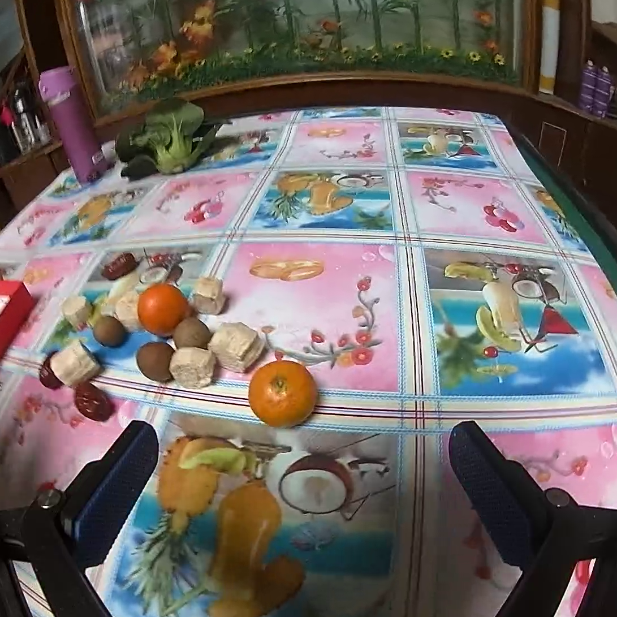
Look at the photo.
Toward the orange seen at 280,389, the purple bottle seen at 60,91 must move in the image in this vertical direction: down.
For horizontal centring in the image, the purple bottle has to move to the right.
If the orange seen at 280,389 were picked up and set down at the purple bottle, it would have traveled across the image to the left.
